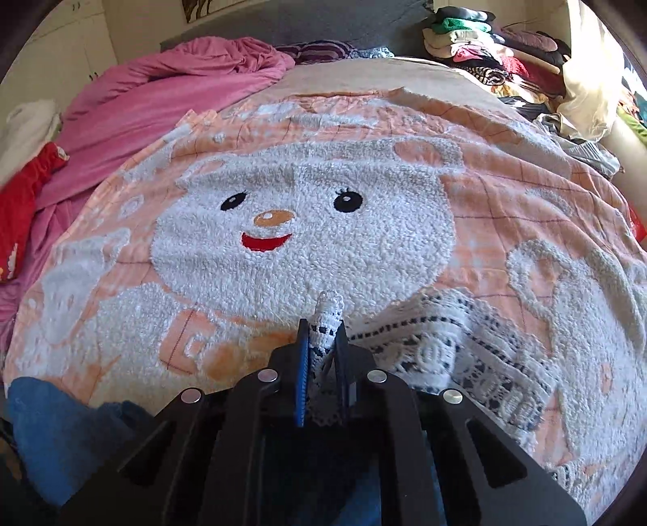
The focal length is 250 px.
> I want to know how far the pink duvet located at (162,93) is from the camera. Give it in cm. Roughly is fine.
44
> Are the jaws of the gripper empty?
No, they are holding a piece of white lacy fabric.
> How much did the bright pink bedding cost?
Can't tell from the photo.
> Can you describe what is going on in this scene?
A black gripper is holding a piece of white lacy fabric over a bed covered by a peach plaid blanket with a fluffy white animal face on it. Bright pink bedding lies along the left side, with a red item beside it. A tall stack of folded fabrics sits near the head of the bed on the right.
